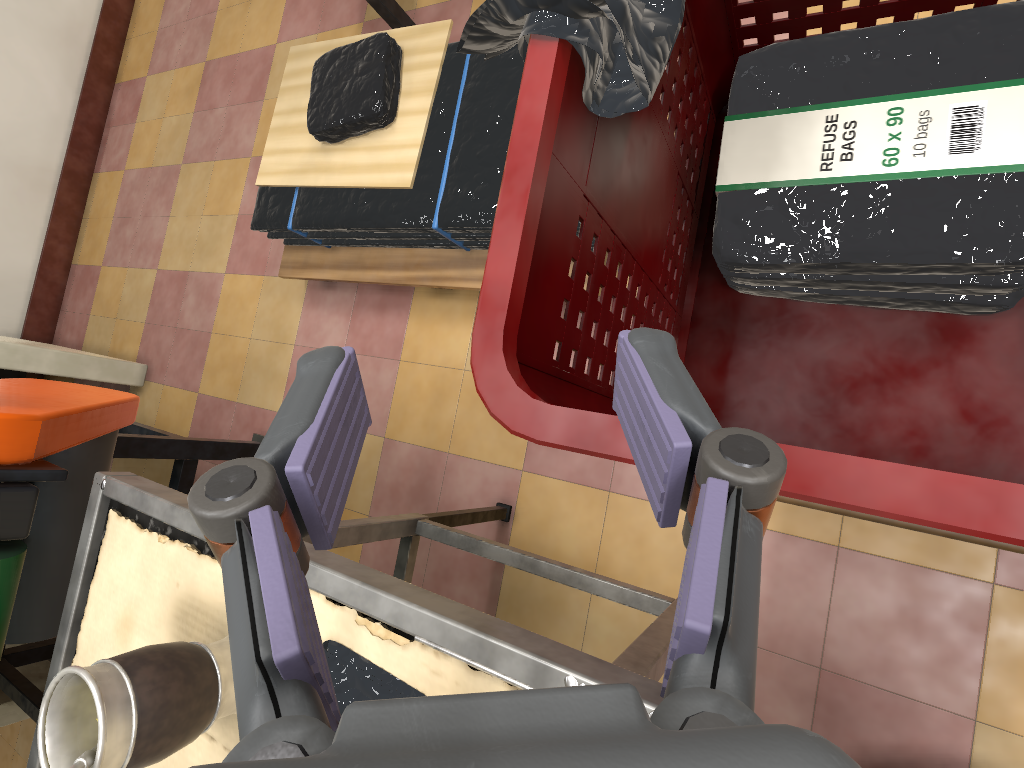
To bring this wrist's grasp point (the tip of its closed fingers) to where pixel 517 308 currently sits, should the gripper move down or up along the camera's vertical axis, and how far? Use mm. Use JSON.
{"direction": "up", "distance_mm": 40}

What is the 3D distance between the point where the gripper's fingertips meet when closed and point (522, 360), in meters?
0.143

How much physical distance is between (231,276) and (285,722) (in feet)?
6.464

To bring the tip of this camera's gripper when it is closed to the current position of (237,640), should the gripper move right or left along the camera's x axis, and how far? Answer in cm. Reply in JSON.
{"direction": "left", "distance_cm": 3.6}

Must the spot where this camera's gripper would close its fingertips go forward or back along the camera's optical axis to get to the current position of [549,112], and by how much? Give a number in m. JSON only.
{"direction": "forward", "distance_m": 0.128}

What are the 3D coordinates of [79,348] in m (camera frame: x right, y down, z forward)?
(-1.715, -0.141, 2.173)

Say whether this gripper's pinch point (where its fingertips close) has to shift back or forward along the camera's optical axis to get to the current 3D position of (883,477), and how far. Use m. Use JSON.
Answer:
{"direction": "forward", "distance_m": 0.042}

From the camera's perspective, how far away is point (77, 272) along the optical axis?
2.270 metres

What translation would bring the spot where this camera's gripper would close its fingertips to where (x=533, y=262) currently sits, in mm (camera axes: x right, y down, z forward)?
(16, -65, 139)

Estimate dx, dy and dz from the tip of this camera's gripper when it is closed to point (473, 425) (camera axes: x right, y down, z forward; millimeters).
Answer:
(-84, 92, 1137)

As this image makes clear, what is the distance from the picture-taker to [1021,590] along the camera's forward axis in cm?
80.0

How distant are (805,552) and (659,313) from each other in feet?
2.187

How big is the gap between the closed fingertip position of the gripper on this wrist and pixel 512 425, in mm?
109

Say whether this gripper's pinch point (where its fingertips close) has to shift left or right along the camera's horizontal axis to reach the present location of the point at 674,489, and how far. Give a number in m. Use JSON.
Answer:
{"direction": "right", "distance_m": 0.038}

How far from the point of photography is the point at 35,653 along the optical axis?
179.1cm

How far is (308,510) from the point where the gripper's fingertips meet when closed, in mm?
50

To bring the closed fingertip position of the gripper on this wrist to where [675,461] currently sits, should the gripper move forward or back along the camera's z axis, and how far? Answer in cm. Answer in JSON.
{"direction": "back", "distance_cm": 3.1}

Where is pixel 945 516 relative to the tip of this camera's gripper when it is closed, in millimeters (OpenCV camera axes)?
(140, 37, 33)

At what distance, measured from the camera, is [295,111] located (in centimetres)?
132.1

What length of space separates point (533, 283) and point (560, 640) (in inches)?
39.68
